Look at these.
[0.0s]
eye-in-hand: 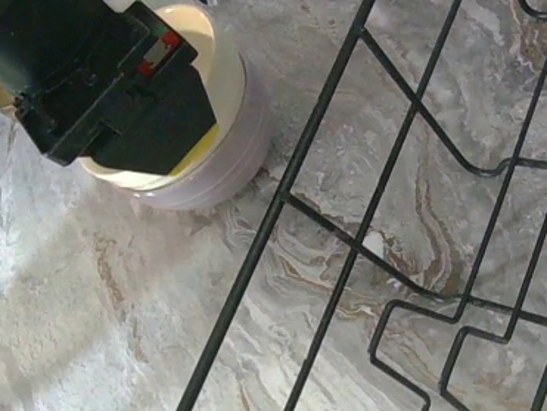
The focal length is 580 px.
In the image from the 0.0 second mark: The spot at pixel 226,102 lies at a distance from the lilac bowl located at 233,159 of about 3.6 cm.
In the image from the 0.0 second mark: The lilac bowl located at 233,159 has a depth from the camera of 34.5 cm.
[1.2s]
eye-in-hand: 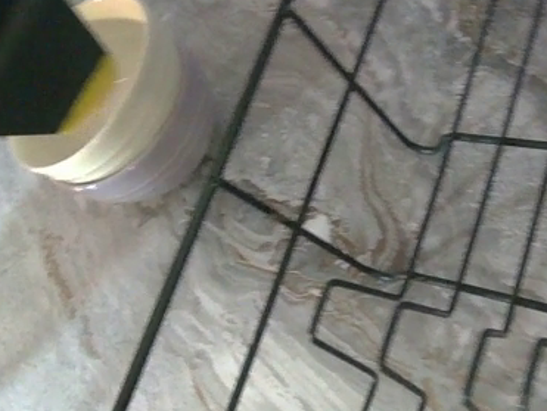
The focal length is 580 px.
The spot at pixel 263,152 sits 37.4 cm from the camera.
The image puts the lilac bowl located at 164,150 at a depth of 33.9 cm.
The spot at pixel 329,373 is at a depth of 29.2 cm.
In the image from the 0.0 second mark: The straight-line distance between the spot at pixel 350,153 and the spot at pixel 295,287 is 9.2 cm.
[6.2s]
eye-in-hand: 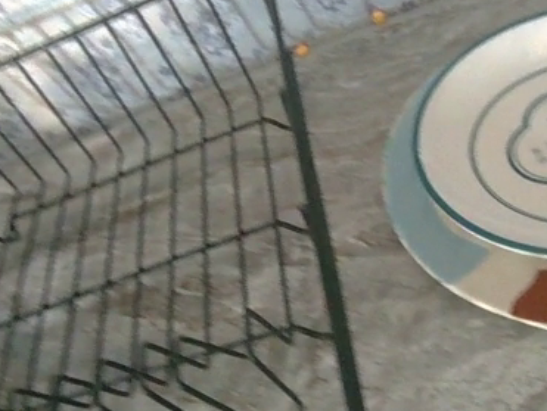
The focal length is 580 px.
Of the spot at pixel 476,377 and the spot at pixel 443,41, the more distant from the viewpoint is the spot at pixel 443,41.
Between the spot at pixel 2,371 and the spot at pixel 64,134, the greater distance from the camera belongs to the spot at pixel 64,134.
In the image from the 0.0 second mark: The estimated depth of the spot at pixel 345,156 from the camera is 36.4 cm.
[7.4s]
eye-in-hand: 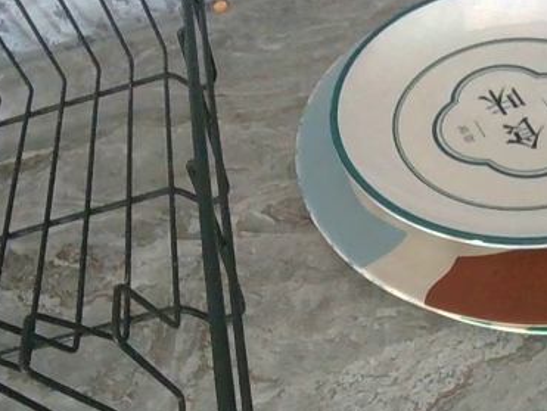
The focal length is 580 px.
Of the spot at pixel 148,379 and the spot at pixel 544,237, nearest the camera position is the spot at pixel 544,237.
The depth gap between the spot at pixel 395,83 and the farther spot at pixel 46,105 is 12.4 cm.
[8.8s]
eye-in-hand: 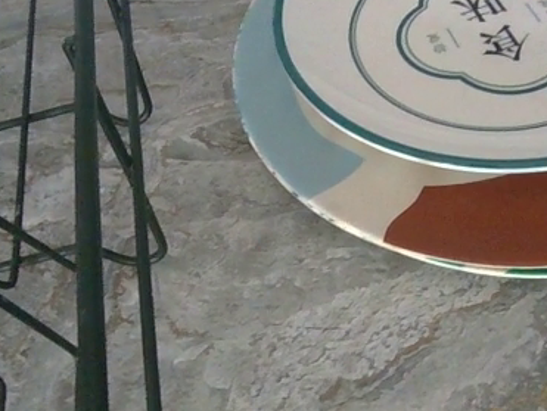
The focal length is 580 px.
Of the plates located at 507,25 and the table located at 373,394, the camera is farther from the plates.
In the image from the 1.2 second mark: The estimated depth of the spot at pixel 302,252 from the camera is 32.9 cm.
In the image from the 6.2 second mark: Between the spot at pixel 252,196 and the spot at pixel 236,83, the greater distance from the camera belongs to the spot at pixel 236,83.
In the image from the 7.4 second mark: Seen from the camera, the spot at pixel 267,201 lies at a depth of 34.9 cm.
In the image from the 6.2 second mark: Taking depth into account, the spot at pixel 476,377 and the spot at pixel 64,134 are 48.7 cm apart.
